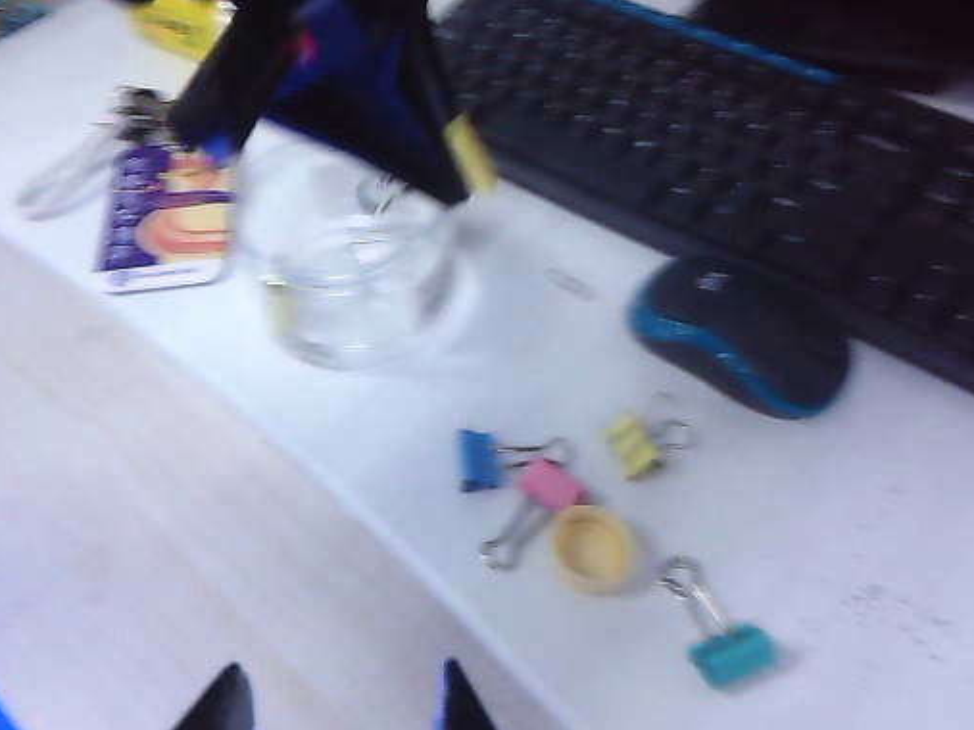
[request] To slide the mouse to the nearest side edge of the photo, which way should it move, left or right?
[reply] right
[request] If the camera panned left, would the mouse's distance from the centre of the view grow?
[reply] yes
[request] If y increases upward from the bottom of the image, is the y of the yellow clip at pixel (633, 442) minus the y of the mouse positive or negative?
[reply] negative
